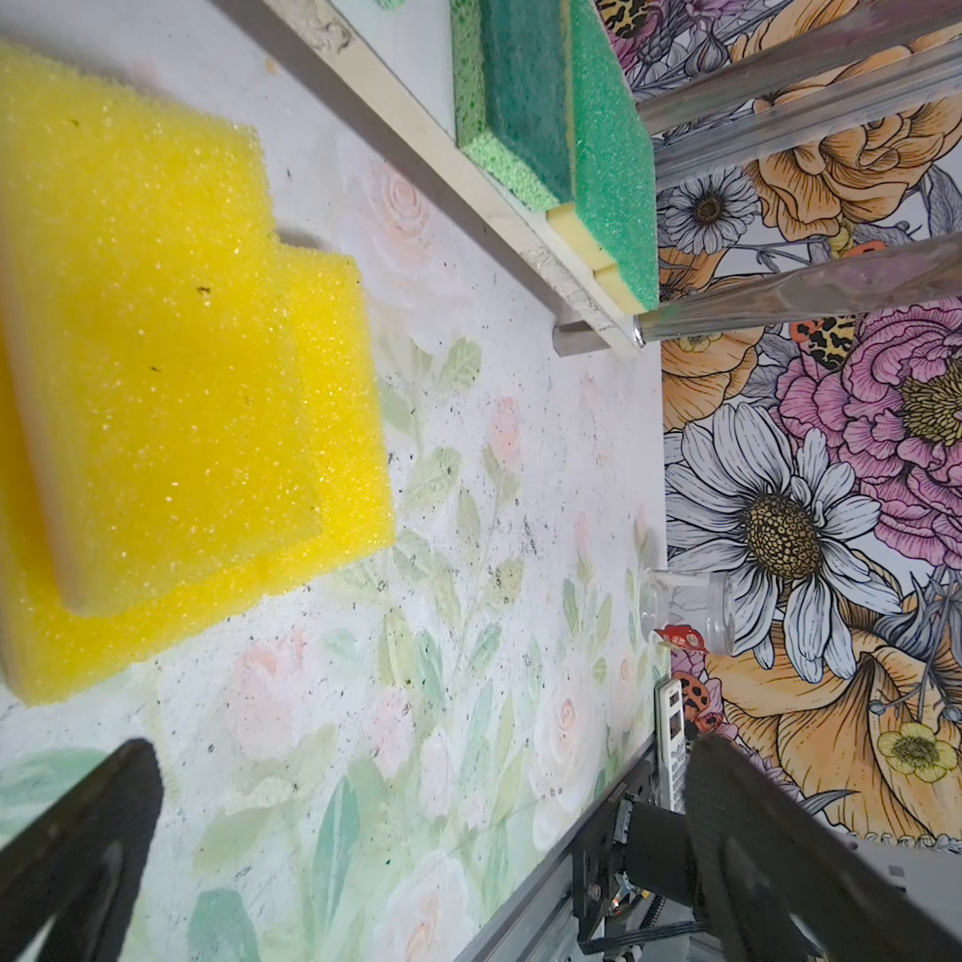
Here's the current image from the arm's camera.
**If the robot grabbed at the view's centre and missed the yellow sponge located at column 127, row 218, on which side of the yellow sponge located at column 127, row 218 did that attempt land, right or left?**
Right

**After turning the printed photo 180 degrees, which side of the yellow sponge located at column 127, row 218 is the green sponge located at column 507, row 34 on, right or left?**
Left

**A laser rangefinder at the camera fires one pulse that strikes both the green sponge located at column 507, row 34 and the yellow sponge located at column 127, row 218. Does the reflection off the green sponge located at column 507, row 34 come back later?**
Yes

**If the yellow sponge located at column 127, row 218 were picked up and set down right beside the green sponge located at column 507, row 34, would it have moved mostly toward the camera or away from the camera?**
Away from the camera

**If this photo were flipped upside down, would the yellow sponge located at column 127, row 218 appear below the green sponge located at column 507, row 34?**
No

